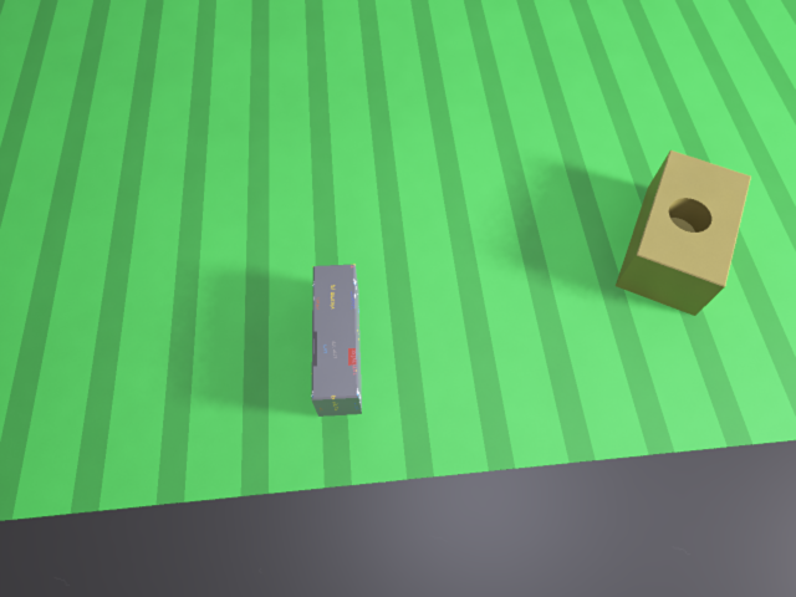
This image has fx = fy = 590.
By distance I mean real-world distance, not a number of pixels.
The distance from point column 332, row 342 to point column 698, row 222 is 190 mm.
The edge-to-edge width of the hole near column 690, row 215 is 20 mm.
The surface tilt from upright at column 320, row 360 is 89°.
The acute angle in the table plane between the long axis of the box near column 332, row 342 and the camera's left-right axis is 87°.
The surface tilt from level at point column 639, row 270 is 90°.
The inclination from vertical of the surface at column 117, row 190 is 90°.
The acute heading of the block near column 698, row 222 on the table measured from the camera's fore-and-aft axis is 25°.
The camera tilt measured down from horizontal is 63°.
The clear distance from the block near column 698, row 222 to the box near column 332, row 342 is 130 mm.
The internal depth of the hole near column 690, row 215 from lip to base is 16 mm.
